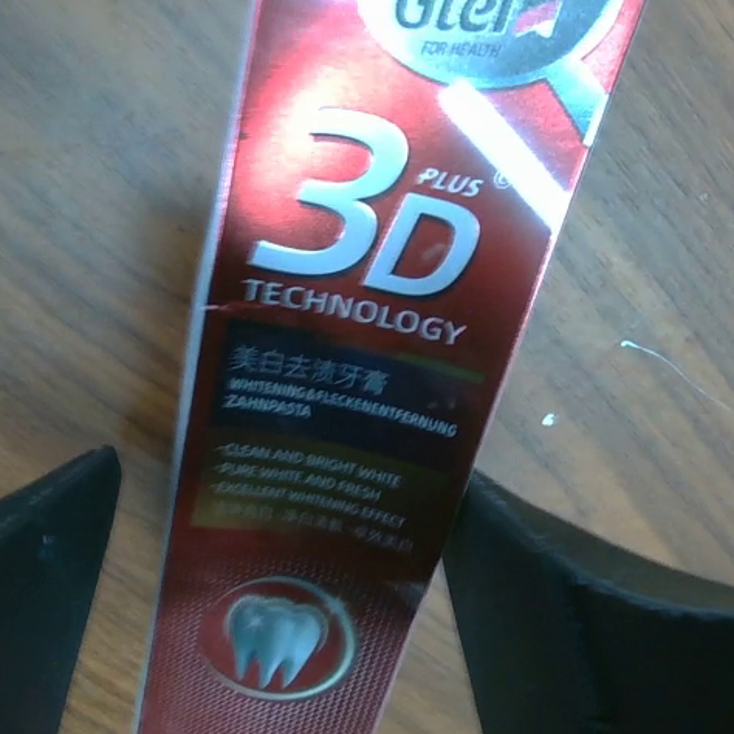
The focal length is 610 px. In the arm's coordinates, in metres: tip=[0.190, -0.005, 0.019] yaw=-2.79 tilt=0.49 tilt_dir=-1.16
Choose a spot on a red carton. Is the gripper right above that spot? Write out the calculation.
Red carton: at (414, 130)
Spot straight below the gripper: (272, 467)
Error right in the picture ≈ 0.025 m
Error up in the picture ≈ 0.077 m
Picture right, in the arm's axes = (cos(yaw), sin(yaw)) = (cos(-2.79), sin(-2.79)) = (-0.939, -0.344)
Picture up, in the arm's axes = (-sin(yaw), cos(yaw)) = (0.344, -0.939)
Move = error right * picture right + error up * picture up = 0.025 * (-0.939, -0.344) + 0.077 * (0.344, -0.939) = (0.003, -0.081) m
Goal = tip + move = (0.190, -0.005) + (0.003, -0.081) = (0.193, -0.086) m
Distance to move = sqrt(0.003^2 + (-0.081)^2) = 0.081 m
Lined up (within 0.02 m)? 0.081 >= 0.02, so no
